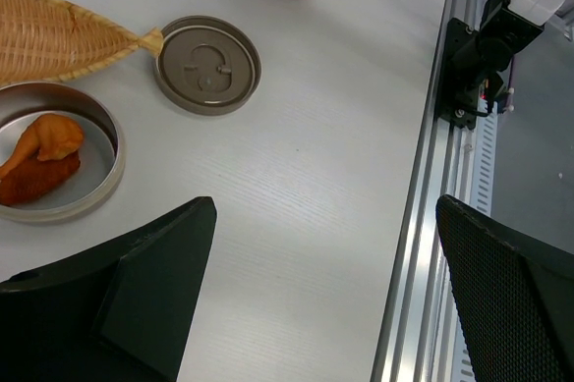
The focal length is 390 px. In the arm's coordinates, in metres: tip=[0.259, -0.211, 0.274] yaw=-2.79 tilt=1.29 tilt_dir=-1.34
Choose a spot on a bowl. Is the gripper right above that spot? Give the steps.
Bowl: at (25, 101)
Spot straight below the gripper: (223, 271)
Error right in the picture: about -0.188 m
Error up in the picture: about 0.127 m
Picture right, in the arm's axes = (cos(yaw), sin(yaw)) = (cos(-2.79), sin(-2.79)) = (-0.939, -0.344)
Picture up, in the arm's axes = (-sin(yaw), cos(yaw)) = (0.344, -0.939)
Move = error right * picture right + error up * picture up = -0.188 * (-0.939, -0.344) + 0.127 * (0.344, -0.939) = (0.220, -0.055) m
New position = tip + move = (0.259, -0.211) + (0.220, -0.055) = (0.479, -0.266) m
Distance to move = sqrt(0.220^2 + (-0.055)^2) = 0.227 m
Lined up (within 0.02 m)? 0.227 >= 0.02, so no
